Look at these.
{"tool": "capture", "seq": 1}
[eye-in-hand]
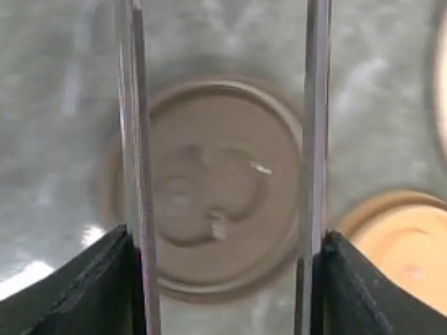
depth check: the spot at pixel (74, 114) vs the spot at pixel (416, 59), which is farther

spot at pixel (416, 59)

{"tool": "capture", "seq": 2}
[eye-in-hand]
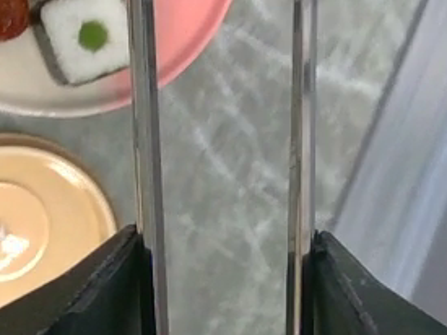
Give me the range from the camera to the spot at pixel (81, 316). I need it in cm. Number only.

9.3

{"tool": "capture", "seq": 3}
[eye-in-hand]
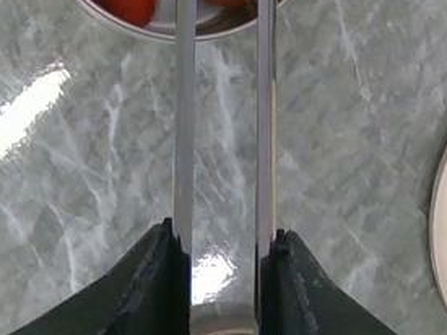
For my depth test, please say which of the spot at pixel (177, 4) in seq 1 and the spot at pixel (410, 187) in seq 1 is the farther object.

spot at pixel (410, 187) in seq 1

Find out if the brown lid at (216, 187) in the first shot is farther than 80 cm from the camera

no

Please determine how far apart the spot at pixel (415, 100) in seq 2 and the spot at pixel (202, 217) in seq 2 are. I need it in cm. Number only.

18.4

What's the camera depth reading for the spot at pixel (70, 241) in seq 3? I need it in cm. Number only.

31.0

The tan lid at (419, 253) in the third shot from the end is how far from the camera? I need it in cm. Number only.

36.5

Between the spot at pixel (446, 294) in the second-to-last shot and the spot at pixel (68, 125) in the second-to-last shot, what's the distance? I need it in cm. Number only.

31.6

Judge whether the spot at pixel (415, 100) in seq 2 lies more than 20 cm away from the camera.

yes

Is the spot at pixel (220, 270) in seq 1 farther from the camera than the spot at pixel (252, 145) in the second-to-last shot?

no

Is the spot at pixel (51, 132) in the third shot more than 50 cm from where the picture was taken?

no

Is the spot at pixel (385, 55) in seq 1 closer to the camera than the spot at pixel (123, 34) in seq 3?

no

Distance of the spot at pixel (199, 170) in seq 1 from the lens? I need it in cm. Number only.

31.9

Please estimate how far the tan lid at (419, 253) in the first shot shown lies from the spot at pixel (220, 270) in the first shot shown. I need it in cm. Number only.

12.1

